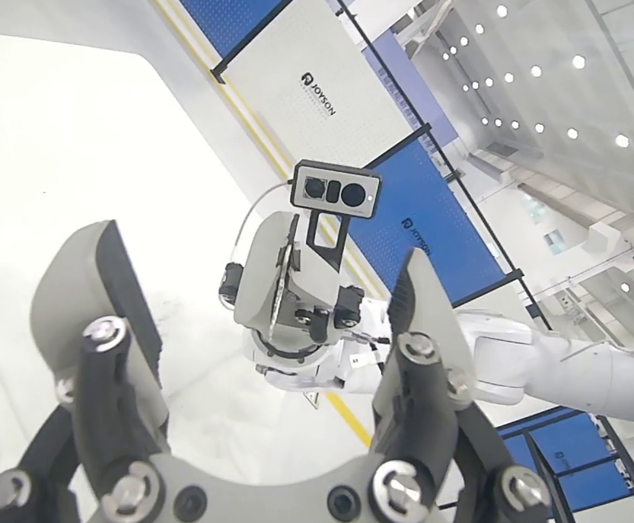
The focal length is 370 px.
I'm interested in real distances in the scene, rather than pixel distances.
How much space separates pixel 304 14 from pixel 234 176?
1.378 m

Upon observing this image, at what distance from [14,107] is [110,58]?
253 mm

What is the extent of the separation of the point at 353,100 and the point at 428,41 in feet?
14.616

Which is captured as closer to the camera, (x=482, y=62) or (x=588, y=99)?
(x=588, y=99)

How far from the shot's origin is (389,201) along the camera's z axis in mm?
3073

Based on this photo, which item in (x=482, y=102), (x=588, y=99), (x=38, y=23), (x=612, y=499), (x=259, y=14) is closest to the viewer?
(x=38, y=23)

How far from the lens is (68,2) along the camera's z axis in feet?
5.467

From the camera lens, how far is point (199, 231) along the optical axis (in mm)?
531

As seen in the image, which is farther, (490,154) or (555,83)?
(490,154)

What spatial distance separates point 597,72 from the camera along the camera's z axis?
4.474 meters

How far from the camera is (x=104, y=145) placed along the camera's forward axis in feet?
1.429

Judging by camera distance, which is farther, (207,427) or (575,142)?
(575,142)

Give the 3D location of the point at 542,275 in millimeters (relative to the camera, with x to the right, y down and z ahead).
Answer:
(3304, 211, 5641)

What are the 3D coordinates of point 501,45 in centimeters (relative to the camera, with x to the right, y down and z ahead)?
(278.5, -324.7, 555.5)

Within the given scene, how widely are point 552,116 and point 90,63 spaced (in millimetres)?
6764

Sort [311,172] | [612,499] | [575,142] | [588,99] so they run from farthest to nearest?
[575,142] → [588,99] → [612,499] → [311,172]

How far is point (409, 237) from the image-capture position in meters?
3.166

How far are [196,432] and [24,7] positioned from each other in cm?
200.3

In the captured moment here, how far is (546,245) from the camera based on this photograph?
5.725m

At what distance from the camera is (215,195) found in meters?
0.624

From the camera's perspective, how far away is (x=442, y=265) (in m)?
3.199

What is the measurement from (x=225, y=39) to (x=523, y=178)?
560.5 cm

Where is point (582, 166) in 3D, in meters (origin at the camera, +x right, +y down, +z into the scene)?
(4.091, -1.465, 5.854)
